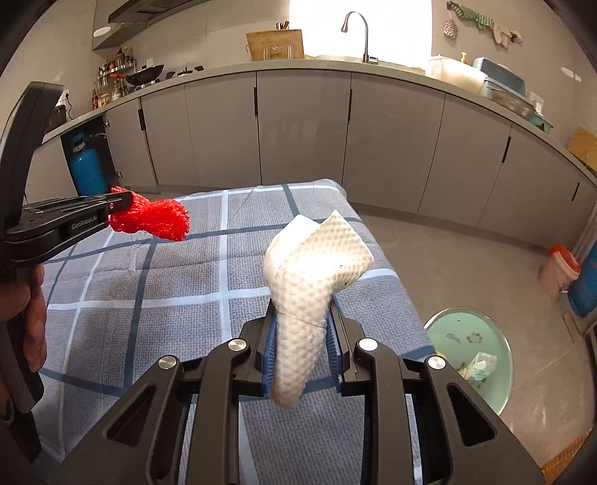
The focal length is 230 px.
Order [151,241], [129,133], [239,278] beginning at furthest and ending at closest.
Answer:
[129,133], [151,241], [239,278]

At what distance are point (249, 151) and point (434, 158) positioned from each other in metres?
0.92

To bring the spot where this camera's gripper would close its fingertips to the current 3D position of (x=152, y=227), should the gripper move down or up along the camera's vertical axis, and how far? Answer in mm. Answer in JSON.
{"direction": "up", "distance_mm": 52}

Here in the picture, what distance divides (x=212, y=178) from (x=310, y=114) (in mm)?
689

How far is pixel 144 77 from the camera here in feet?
3.35

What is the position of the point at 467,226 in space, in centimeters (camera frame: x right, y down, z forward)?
(96.4, -10.6, 105.9)

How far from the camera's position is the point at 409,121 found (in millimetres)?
816

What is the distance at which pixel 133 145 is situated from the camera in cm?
117.4

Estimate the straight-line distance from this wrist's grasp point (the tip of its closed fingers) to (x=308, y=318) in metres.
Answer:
0.03

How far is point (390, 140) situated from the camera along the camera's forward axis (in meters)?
0.90

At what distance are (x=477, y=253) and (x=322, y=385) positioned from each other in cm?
127.0

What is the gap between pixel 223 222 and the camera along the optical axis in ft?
1.04

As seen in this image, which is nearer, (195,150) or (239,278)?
(239,278)

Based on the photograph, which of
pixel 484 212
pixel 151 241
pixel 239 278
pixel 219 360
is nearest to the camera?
pixel 219 360

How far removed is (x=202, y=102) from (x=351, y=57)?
93.6 cm

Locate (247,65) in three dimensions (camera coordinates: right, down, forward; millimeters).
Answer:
(-236, -818, 791)

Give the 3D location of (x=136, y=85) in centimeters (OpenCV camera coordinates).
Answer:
(-120.5, -117.6, 105.9)

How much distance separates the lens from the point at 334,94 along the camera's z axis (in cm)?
83.0

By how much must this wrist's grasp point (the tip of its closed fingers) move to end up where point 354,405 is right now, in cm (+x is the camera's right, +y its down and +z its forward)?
(4.2, 8.7, 1.3)

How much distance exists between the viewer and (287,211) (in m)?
0.34

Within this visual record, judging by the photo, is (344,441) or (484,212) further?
(484,212)

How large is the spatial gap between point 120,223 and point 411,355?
29.6 centimetres

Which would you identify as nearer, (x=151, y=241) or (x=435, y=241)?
(x=151, y=241)

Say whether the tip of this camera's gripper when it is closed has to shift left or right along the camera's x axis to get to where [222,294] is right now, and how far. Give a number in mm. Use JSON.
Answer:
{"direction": "left", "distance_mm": 80}

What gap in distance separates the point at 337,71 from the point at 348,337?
3.374 feet

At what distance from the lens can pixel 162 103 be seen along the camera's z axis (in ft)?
3.18

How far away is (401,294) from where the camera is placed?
0.23m
